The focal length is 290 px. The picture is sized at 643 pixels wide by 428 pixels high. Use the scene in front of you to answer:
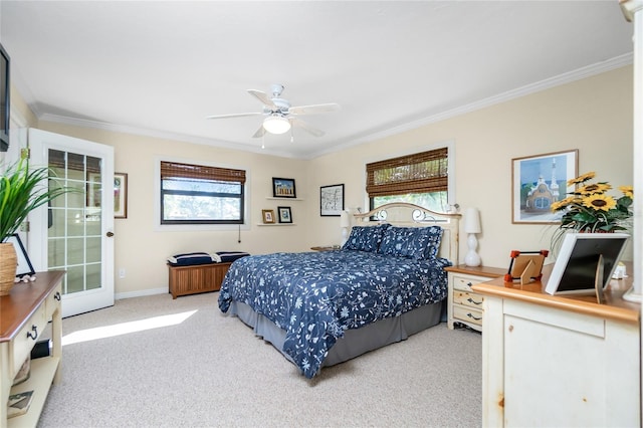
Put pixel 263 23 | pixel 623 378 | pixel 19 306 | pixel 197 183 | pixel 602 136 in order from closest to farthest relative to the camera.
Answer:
pixel 623 378
pixel 19 306
pixel 263 23
pixel 602 136
pixel 197 183

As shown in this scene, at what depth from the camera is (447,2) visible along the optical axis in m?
1.79

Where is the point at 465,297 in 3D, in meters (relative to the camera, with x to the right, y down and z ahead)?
(1.48, 0.86, 2.99)

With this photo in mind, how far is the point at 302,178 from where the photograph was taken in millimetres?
6102

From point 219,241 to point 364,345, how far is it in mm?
3394

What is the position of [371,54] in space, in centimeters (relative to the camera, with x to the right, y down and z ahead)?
(40, -128, 234)

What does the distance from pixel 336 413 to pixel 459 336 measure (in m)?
1.71

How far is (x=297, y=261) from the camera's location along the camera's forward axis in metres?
3.17

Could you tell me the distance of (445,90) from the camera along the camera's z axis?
9.88 ft

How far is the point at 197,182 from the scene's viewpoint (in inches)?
193

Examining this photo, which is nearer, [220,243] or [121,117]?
[121,117]

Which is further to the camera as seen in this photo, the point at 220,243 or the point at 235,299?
the point at 220,243

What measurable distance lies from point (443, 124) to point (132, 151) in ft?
14.4

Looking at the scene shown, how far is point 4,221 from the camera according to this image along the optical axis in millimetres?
1520

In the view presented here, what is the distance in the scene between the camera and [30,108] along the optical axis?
339cm

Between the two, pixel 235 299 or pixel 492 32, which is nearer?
pixel 492 32

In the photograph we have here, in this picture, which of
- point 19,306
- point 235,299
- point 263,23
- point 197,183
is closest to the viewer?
point 19,306

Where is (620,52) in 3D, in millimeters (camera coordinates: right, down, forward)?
(2379, -1283, 2320)

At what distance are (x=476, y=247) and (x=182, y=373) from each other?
3143 mm

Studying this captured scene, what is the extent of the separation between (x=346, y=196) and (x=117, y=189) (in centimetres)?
349

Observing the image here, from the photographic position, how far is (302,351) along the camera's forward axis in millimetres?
2109

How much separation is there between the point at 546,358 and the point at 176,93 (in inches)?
141

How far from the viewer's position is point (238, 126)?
4109 mm
